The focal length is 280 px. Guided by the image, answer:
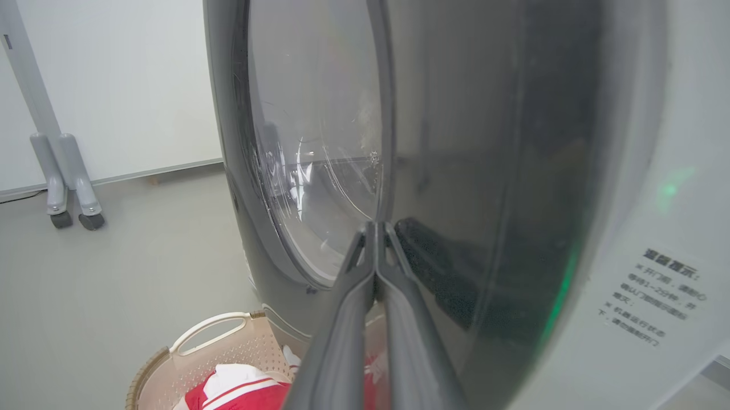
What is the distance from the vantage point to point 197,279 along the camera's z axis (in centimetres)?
71.5

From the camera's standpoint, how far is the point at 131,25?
2.507 feet

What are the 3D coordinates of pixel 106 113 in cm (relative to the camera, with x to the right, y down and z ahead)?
(-75.8, -33.4, 79.6)

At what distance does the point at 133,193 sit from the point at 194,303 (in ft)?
2.258

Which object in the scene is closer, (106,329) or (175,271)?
(106,329)

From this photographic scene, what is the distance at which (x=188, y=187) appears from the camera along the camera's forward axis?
3.708 feet

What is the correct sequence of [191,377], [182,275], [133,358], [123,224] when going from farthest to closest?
[123,224] > [182,275] > [133,358] > [191,377]

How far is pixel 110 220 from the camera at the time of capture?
0.900 meters

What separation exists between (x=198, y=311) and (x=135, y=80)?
2.381ft

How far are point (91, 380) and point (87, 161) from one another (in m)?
0.669

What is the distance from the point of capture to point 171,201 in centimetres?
104.0

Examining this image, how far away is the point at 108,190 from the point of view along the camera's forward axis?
1.051m

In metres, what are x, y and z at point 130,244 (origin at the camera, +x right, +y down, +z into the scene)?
(-0.686, 0.053, 0.808)

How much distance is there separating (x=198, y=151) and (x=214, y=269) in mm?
486

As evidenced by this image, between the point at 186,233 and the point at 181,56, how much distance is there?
1.841 feet

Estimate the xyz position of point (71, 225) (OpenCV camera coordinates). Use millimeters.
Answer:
(-921, -4, 847)

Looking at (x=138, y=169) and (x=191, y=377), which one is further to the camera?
(x=138, y=169)

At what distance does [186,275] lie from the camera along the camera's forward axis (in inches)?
28.58

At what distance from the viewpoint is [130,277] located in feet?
2.282

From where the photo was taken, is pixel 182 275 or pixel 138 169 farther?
pixel 138 169

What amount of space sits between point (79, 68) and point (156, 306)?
0.694m

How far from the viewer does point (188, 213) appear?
0.978 metres

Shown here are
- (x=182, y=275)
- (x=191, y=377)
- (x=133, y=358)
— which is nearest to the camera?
(x=191, y=377)
